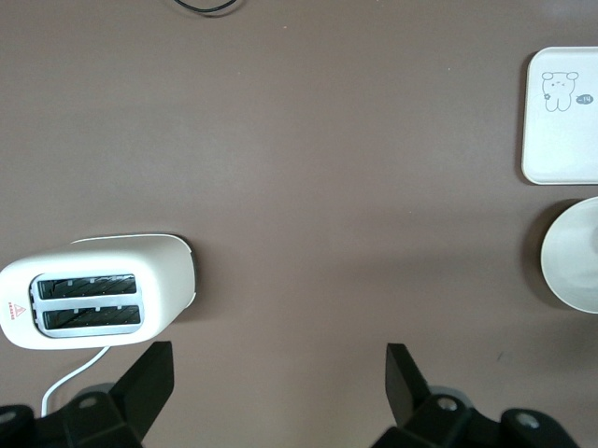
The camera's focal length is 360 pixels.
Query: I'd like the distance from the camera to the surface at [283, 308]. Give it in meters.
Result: 0.626 m
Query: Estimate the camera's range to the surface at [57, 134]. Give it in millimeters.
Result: 586 mm
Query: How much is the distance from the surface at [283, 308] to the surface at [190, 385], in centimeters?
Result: 21.7 cm
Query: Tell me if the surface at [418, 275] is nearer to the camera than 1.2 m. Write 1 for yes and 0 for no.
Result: 1
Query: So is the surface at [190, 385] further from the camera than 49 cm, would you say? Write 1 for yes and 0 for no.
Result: 1
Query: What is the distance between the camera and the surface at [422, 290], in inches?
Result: 24.8 in
